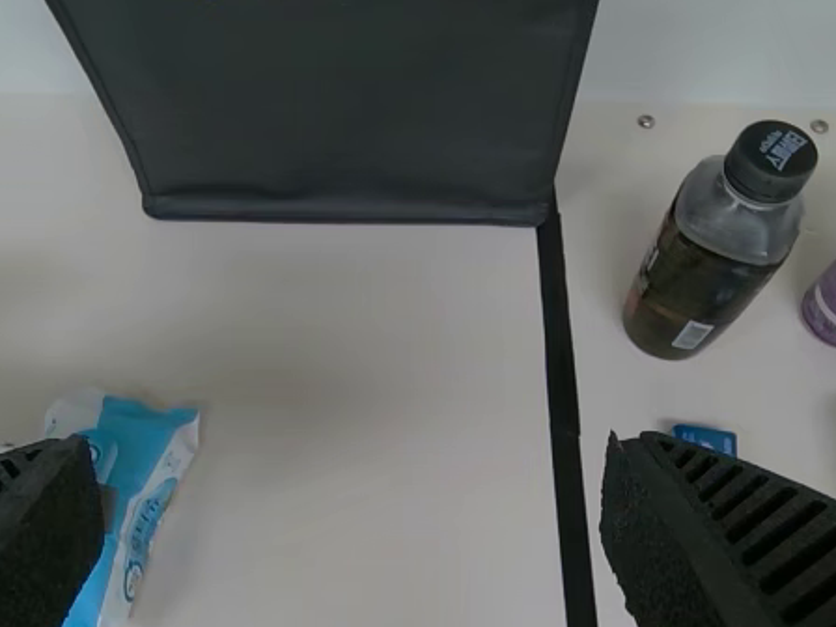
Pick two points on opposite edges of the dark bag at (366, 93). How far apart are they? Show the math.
Actual size ≈ 29.0 cm
Opposite edges: (97, 93), (573, 93)
Size in the image = 573 - 97 = 476 px
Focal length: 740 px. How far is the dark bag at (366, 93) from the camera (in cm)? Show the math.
Depth = focal length × actual size / size in the image = 740 × 29.0 / 476 = 45.1 cm
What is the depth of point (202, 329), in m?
0.503
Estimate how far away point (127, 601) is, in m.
0.412
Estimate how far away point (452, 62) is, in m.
0.422
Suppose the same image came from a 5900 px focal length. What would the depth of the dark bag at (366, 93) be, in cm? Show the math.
Depth = focal length × actual size / size in the image = 5900 × 29.0 / 476 = 359.5 cm
